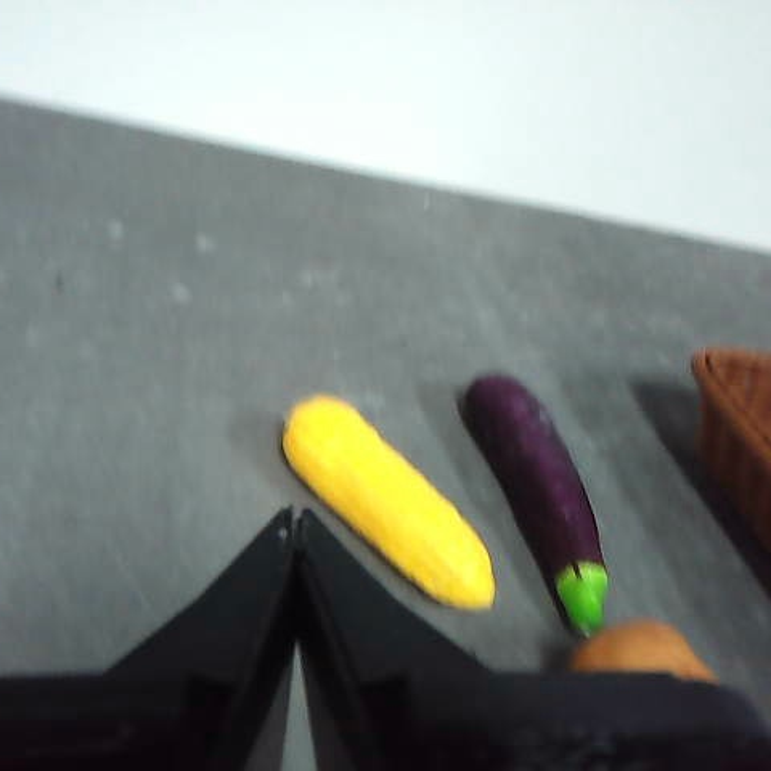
> Determine the left-right offset of the potato seen at <638, 649> from the fingertips. Use a full sentence.
The lateral shift required before the jaws line up with the potato seen at <638, 649> is 0.141m to the right.
> Do I correct left or right to get aligned with the corn cob seen at <387, 498>? Use a full sentence.
To grasp the corn cob seen at <387, 498>, the jaws have to slide right.
> how far is the eggplant seen at <538, 489> off the gripper centerline, left or right? Use a full sentence.
In the left-right direction, the eggplant seen at <538, 489> is displaced from the claw by 0.133m to the right.
> if the hand moves 0.3m straight ahead, does it still fall short of the potato seen at <638, 649>
Yes or no?
No
> 0.086m forward along the gripper axis — would that still leave it short of the corn cob seen at <387, 498>? Yes or no?
Yes
